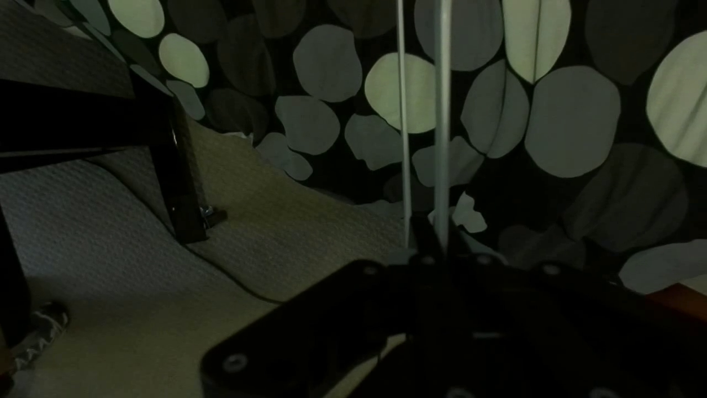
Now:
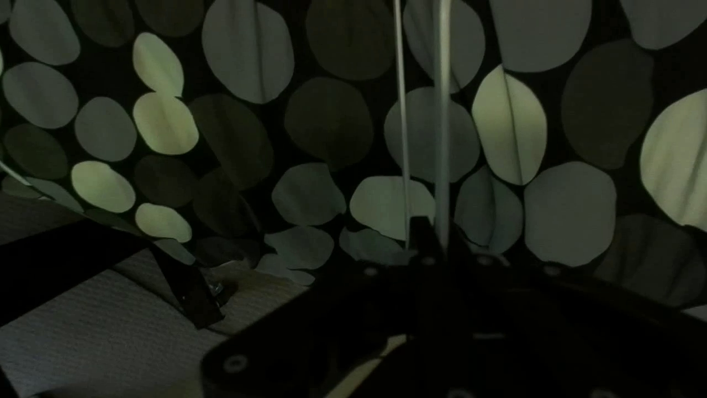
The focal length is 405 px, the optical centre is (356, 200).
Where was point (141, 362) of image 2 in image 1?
[116, 269]
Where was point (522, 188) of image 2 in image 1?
[533, 86]
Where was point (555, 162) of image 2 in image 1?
[568, 62]
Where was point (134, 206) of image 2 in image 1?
[160, 34]
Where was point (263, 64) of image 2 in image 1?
out of view
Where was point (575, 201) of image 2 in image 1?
[580, 109]
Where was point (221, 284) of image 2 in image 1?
[211, 208]
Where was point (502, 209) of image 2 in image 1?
[510, 107]
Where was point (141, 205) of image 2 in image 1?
[167, 36]
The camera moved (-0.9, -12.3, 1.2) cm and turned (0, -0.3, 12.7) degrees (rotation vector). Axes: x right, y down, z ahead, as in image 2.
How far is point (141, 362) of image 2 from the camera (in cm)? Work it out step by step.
Match in image 1: (116, 269)
Lens distortion: small
Without the rotation = (116, 269) rotated by (0, 0.3, -12.7) degrees = (140, 319)
Disparity in y = 319 − 362 = -43 px
Pixels from centre = 319 − 200 = 119 px
Depth = (focal length × move down − pixels from centre × move ahead) ÷ disparity = (405 × (-12.3) − 119 × 1.2) ÷ (-43) = (-4981.5 − 142.8) ÷ (-43) = -5124.3 ÷ (-43) = 119.2 cm
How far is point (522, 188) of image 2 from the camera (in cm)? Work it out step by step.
Match in image 1: (533, 86)
Lens distortion: small
Without the rotation = (533, 86) rotated by (0, 0.3, -12.7) degrees = (506, 49)
Disparity in y = 49 − 188 = -139 px
Pixels from centre = 49 − 200 = -151 px
Depth = (focal length × move down − pixels from centre × move ahead) ÷ disparity = (405 × (-12.3) − (-151) × 1.2) ÷ (-139) = (-4981.5 − (-181.2)) ÷ (-139) = -4800.3 ÷ (-139) = 34.5 cm
